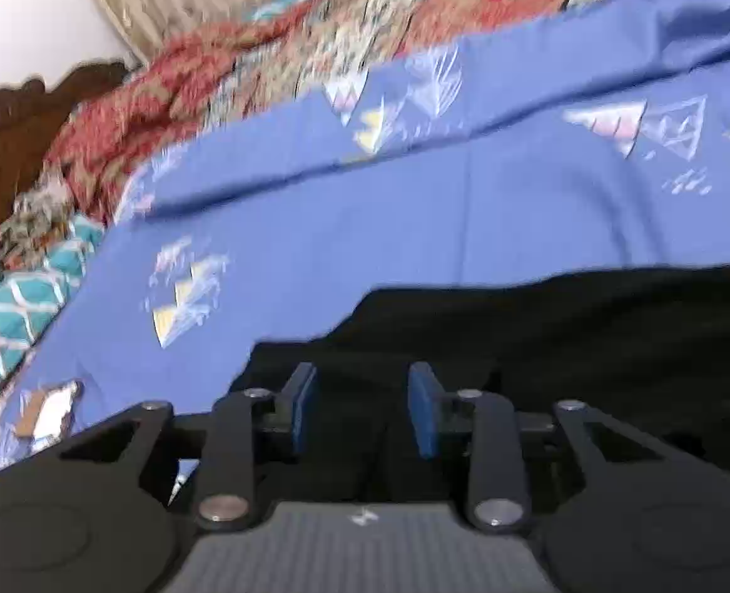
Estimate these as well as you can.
Input: What's the range from the camera to the surface at (384, 100)?
Output: I'd say 54.4 centimetres.
Input: is the surface at (135, 111) behind the surface at (250, 187) depth-wise
Answer yes or no.
Output: Yes
Input: Would you say the surface at (500, 144) is behind the surface at (273, 426), depth-wise, from the camera's view? Answer yes or no.
Output: Yes
